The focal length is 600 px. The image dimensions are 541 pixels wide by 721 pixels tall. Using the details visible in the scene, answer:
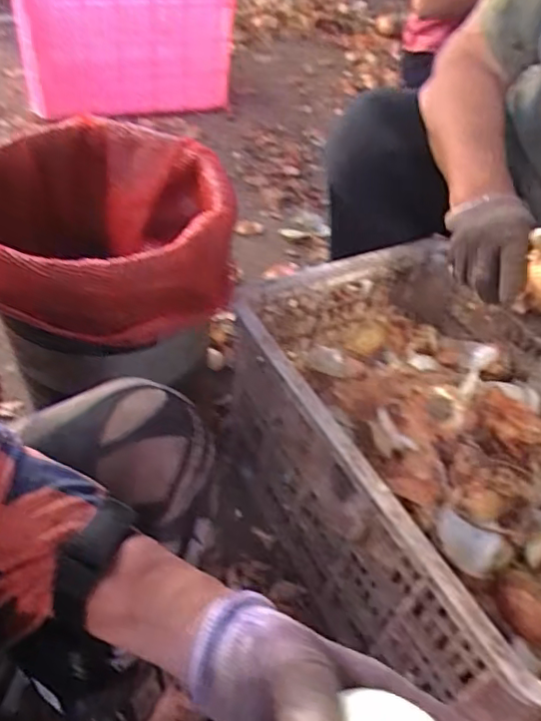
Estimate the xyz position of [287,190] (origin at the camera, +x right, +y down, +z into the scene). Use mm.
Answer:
(39, -391, 1428)

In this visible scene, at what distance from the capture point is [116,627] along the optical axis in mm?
313

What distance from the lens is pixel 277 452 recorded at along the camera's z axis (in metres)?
0.74

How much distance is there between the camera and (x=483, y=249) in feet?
2.02

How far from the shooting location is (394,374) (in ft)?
2.59

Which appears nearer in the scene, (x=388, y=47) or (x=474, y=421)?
(x=474, y=421)

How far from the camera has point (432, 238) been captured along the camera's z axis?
0.85 m

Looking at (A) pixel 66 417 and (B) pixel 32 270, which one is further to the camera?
(B) pixel 32 270

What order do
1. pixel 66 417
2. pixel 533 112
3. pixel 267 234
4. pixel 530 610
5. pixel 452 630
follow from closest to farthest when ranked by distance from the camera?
pixel 66 417
pixel 452 630
pixel 530 610
pixel 533 112
pixel 267 234

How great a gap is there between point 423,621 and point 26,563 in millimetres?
393

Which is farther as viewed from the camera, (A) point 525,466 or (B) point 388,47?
(B) point 388,47

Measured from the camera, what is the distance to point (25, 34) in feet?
4.95

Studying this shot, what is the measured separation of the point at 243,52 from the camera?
190.3 cm

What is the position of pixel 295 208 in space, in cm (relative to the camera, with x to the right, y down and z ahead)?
(5.4, -33.1, 135.1)

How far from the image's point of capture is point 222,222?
2.145 ft

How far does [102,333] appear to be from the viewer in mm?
642

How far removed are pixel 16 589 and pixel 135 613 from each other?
71 millimetres

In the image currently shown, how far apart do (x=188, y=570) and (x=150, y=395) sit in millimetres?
133

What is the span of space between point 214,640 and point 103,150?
677mm

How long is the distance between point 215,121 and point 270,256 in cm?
56.0

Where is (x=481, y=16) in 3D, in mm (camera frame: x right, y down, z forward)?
(254, -414, 767)

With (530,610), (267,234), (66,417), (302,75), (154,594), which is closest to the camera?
(154,594)

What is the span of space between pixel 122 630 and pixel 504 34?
0.76 meters
